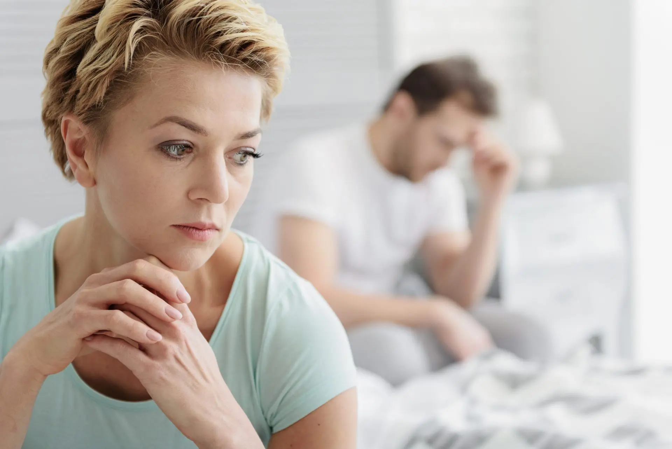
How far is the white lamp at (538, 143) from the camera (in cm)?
446.3
